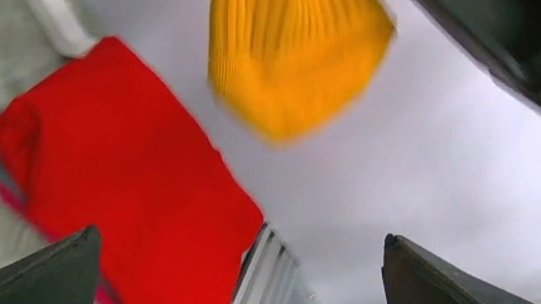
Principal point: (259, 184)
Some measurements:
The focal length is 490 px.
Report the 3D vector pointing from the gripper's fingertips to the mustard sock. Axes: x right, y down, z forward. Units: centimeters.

[2.0, -6.7, 0.8]

